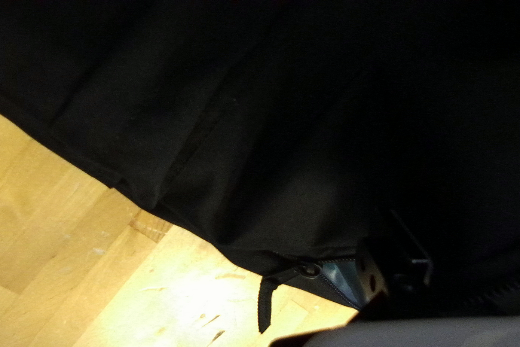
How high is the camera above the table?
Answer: Approximately 28.6 cm
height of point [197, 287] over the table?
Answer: Approximately 0.0 cm
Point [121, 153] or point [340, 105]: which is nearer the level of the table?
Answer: Point [121, 153]
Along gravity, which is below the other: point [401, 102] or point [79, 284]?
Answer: Point [79, 284]
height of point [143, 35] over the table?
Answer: Approximately 8.0 cm
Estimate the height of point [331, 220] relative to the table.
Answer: Approximately 14.5 cm
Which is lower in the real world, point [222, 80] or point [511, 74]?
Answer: Point [222, 80]
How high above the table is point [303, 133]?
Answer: Approximately 12.7 cm
